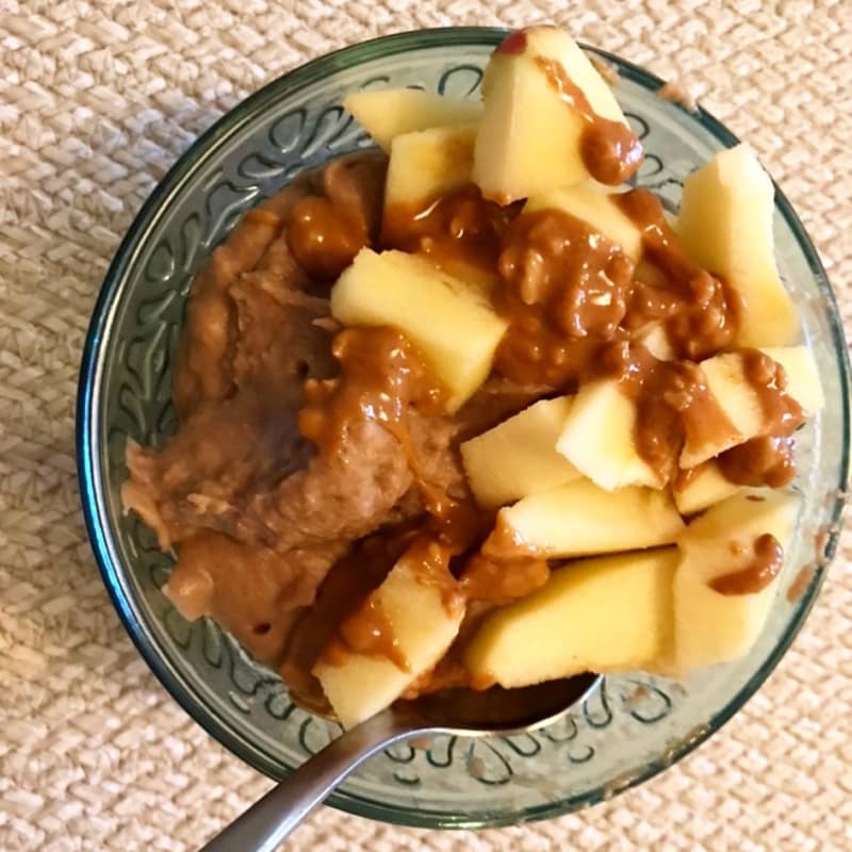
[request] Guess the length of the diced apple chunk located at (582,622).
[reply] Approximately 0.036 m.
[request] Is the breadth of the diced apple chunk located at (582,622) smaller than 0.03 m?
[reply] Yes.
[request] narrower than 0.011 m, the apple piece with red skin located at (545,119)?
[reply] No.
